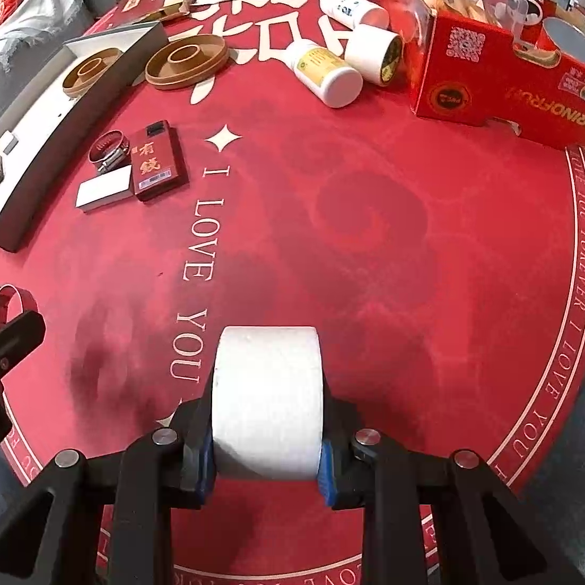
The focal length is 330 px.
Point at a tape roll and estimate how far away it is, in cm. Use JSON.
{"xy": [268, 372], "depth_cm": 8.5}
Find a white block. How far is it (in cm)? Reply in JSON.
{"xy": [111, 187], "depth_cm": 21.0}
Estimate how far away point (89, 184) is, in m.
0.216
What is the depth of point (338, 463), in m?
0.069
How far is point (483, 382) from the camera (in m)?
0.144
